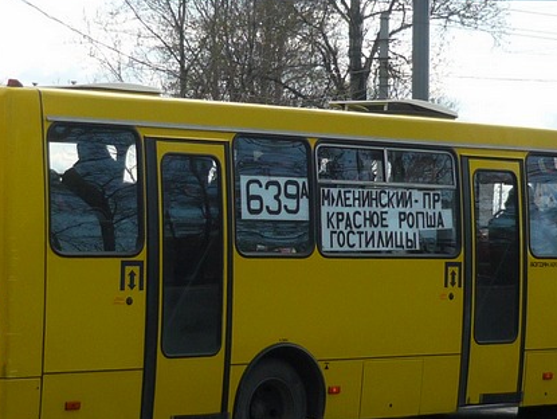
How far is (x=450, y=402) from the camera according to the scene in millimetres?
12313

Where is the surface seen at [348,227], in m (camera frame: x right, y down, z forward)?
(0.54, 0.14, 11.57)

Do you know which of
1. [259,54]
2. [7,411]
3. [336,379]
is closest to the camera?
[7,411]

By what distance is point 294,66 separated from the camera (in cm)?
4021

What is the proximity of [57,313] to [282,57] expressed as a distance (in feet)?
102

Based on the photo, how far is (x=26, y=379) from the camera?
9.36 m

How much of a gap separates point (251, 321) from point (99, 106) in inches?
76.8

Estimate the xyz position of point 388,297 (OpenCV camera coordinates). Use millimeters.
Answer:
(860, 685, 11785)

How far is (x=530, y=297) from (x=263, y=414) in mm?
3043

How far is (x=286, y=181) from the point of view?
36.5ft

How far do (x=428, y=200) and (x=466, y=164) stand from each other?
0.57 metres

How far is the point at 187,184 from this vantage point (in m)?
10.5

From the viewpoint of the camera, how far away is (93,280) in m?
9.78

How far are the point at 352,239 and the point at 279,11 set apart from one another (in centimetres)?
2881

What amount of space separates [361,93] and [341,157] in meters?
28.6

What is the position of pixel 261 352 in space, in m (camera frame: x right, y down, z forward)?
(-0.13, 1.02, 10.79)

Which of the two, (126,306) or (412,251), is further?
(412,251)

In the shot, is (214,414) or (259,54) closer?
(214,414)

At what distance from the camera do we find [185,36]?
133ft

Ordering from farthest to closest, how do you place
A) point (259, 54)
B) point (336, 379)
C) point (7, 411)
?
point (259, 54) → point (336, 379) → point (7, 411)

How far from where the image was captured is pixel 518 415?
1393cm

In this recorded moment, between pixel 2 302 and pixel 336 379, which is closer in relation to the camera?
pixel 2 302

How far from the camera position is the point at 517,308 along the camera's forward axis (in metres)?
12.9
